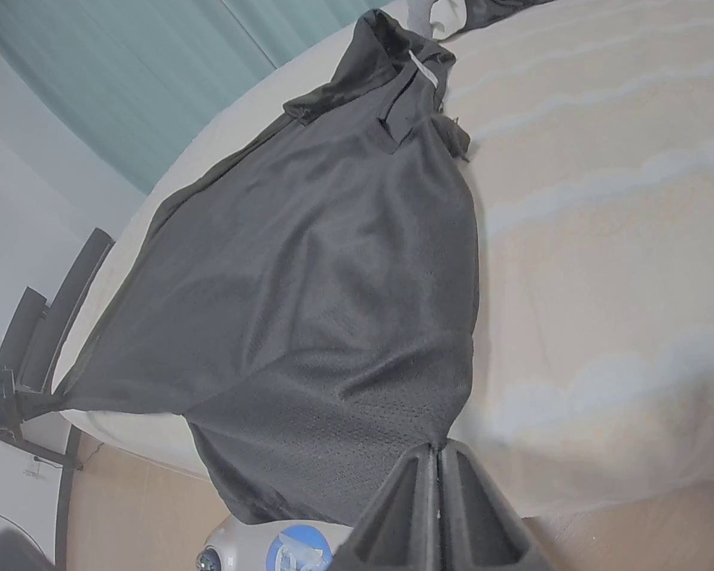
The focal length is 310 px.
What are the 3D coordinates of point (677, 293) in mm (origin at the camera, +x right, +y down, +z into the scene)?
(101, 3, 65)

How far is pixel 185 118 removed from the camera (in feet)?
5.929

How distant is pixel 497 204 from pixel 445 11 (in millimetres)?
325

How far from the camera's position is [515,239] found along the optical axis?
0.114 meters

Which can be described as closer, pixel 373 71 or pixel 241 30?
pixel 373 71

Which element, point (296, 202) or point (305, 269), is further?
point (296, 202)

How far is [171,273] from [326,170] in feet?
0.685

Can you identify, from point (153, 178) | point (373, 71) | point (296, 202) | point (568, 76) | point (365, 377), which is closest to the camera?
point (365, 377)

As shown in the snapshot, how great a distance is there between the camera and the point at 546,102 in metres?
0.147

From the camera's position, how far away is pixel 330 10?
4.027 ft

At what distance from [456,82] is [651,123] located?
0.548ft

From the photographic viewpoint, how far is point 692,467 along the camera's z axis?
0.058m

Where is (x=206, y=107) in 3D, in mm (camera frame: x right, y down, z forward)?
(-977, -1076, 1738)

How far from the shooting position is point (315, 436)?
11.5 centimetres

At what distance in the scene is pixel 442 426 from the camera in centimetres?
9.1

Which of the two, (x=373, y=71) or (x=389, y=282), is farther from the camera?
(x=373, y=71)

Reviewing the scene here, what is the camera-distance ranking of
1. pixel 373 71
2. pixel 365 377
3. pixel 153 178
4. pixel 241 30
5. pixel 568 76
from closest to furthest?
pixel 365 377, pixel 568 76, pixel 373 71, pixel 241 30, pixel 153 178

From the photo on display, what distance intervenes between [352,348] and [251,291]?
4.09 inches

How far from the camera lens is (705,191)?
6.9 cm

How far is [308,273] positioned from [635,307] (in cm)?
15.3

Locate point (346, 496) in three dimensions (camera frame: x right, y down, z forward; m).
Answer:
(-0.008, 0.084, 0.112)

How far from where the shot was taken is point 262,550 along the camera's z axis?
293 millimetres

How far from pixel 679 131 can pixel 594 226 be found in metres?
0.078
